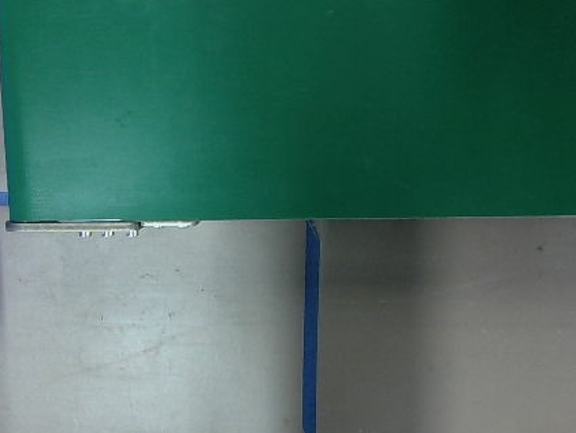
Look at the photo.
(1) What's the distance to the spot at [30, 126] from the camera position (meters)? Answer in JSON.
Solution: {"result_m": 0.367}
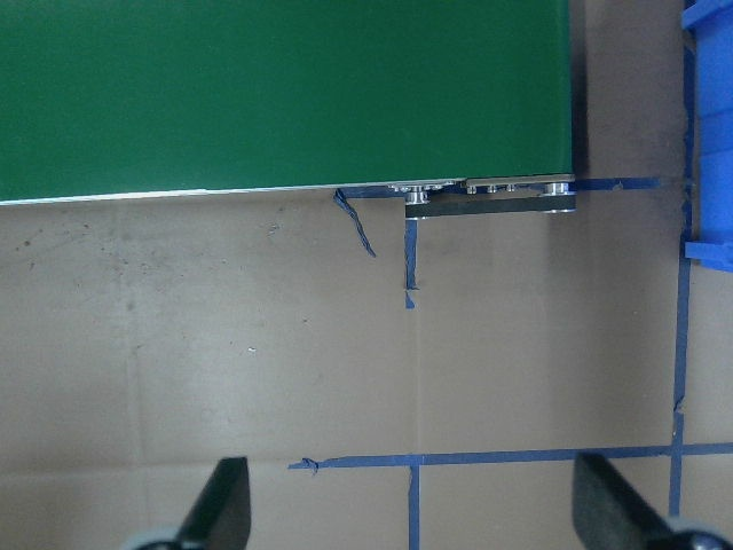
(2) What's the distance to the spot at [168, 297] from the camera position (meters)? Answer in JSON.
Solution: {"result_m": 0.463}
